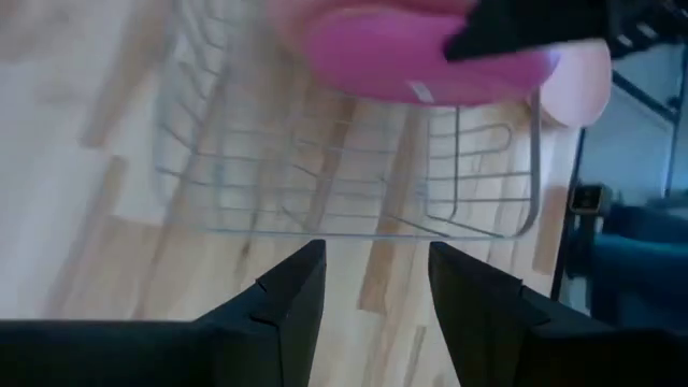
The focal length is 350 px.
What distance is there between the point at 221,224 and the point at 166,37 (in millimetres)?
189

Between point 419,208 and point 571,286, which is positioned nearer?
point 419,208

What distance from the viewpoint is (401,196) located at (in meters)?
0.43

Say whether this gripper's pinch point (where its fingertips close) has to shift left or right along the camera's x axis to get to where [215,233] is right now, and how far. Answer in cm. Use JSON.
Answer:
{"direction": "left", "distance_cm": 14.2}

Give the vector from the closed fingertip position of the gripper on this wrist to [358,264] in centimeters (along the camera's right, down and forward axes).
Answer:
(0.3, 6.1, 29.5)

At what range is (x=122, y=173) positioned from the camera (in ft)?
1.03

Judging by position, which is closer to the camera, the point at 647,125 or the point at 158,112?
the point at 158,112

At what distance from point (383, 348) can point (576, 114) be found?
0.47 m

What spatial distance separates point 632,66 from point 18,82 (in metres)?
0.86

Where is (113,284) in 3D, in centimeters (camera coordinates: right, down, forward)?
(-21.1, 7.9, 31.0)

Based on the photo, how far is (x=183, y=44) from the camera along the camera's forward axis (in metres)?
0.34

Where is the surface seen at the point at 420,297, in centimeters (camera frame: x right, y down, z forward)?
(9.2, 12.6, 43.6)

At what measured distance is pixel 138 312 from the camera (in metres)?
0.32

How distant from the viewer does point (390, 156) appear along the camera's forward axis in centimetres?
42.6

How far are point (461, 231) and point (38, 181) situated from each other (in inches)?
17.85

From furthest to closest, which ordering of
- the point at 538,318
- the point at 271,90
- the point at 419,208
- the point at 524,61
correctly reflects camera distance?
the point at 419,208
the point at 271,90
the point at 524,61
the point at 538,318

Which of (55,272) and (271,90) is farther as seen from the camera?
(271,90)

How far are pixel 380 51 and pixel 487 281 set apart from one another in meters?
0.18

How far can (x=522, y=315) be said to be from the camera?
0.06 m

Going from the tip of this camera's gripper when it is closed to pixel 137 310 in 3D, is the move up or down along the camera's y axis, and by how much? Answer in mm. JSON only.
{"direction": "down", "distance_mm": 85}

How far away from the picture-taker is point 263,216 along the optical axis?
1.197 ft

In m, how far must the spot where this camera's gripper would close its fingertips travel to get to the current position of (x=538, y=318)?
0.06

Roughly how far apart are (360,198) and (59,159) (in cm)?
28.9

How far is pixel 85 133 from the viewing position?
11.99 inches

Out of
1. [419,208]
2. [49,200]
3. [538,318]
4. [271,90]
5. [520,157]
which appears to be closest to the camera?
[538,318]

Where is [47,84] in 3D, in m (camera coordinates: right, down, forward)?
(-0.256, -0.096, 0.294)

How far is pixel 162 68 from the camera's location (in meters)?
0.33
